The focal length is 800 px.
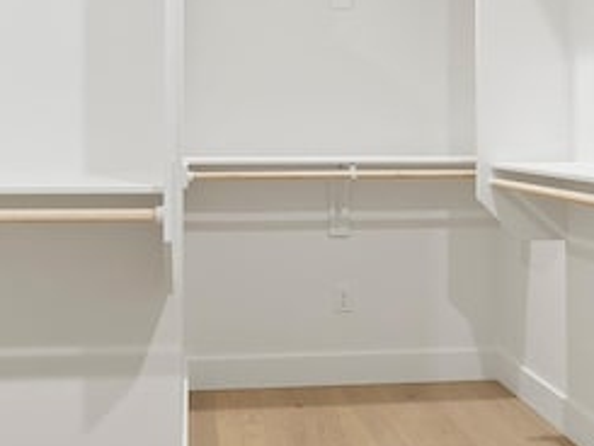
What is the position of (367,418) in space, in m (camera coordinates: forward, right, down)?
(3.12, 0.27, 0.72)

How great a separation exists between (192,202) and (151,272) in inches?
47.6

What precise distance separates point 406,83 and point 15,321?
6.31ft

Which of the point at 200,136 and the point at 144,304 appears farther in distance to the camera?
the point at 200,136

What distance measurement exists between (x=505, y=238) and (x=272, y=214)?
100 centimetres

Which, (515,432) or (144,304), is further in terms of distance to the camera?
(515,432)

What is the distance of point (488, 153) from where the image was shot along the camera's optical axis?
277cm

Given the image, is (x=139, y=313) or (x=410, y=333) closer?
(x=139, y=313)

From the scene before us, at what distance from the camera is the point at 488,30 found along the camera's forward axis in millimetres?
2709

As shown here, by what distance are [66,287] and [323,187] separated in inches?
57.5

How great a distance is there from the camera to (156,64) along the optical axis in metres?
2.12

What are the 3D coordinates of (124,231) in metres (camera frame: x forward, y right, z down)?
(2.11, -0.45, 0.02)

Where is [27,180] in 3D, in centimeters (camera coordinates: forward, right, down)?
(200, -67, -11)

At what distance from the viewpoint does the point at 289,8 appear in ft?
10.7

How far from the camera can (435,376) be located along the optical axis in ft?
11.6

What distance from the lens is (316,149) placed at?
3.37 m

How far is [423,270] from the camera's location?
11.5ft

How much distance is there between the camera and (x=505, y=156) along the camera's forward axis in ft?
9.09

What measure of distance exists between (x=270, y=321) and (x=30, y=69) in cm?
168

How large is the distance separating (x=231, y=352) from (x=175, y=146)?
1.74m

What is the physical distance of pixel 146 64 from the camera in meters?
2.12
